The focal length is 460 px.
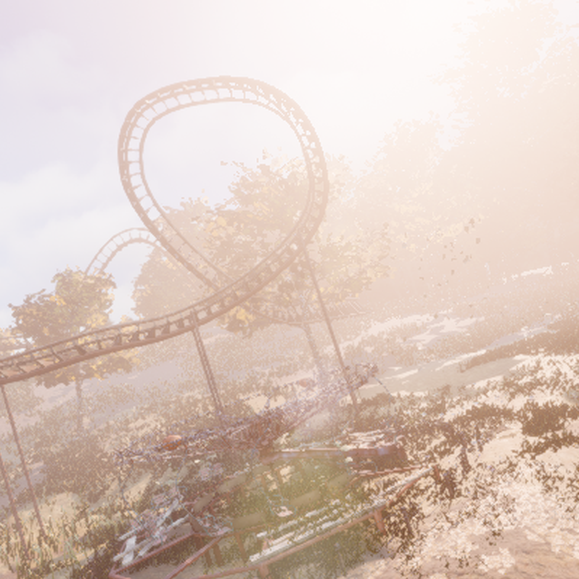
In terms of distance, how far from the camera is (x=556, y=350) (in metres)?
24.8

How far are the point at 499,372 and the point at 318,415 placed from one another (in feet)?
42.0

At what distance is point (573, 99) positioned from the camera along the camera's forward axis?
191 ft

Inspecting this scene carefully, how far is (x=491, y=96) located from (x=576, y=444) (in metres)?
69.8

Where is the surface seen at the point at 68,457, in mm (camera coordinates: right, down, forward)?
(-18319, 14272, 40049)

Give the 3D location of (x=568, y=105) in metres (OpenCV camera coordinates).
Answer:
(37.30, -24.43, 60.23)

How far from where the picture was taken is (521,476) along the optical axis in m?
12.2

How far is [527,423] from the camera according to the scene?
53.4ft

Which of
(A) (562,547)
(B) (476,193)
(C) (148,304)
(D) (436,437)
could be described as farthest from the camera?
(C) (148,304)

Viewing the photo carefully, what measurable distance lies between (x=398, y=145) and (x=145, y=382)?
157 ft

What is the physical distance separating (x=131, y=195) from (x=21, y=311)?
19488 millimetres

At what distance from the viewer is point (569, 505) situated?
33.5 ft

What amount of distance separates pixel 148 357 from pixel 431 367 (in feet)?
170

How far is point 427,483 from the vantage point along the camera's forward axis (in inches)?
561

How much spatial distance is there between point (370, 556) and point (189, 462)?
2125 cm

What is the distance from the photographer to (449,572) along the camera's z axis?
904 cm

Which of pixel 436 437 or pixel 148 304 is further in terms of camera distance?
pixel 148 304

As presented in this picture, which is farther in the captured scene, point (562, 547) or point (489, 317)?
point (489, 317)

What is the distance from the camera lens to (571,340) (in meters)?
25.3

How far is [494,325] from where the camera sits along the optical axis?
4576cm

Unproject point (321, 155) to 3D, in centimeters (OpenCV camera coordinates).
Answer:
(210, -815, 2910)

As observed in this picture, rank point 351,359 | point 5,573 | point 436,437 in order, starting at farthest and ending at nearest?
1. point 351,359
2. point 5,573
3. point 436,437

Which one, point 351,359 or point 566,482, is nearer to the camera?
point 566,482
